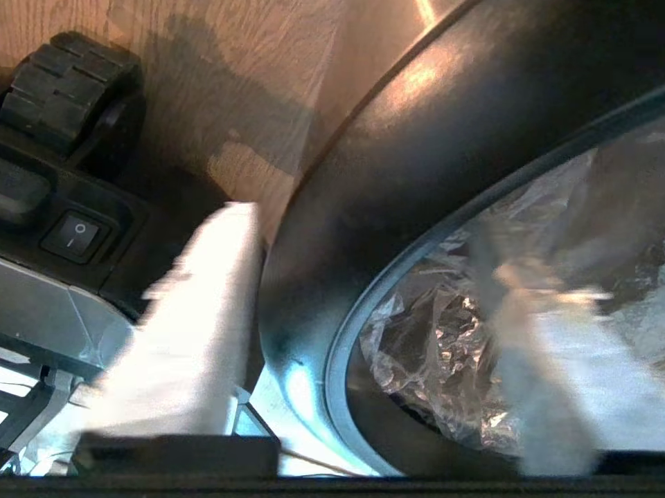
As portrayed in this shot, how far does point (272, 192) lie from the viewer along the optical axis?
48.7 cm

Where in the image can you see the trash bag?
(574, 277)

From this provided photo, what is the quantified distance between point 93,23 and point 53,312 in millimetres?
269

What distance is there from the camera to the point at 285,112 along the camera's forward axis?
1.370ft

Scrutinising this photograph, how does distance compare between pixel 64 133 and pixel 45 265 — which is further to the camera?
pixel 64 133

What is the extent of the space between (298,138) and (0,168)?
9.94 inches

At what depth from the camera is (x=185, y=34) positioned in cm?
38.1

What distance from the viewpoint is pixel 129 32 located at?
15.12 inches

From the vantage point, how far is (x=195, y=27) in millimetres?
375

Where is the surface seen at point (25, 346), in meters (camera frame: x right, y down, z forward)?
(-0.210, 0.067, 0.299)

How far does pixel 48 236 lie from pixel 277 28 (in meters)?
0.241

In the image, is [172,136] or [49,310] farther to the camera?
[172,136]

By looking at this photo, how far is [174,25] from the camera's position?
376 millimetres

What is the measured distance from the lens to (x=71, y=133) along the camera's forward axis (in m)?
0.291

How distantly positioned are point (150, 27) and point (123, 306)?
265 millimetres

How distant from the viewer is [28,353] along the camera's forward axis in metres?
0.311

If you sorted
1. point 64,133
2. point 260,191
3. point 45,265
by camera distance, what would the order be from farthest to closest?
point 260,191, point 64,133, point 45,265

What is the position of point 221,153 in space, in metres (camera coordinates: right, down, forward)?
(-0.114, -0.098, 0.457)
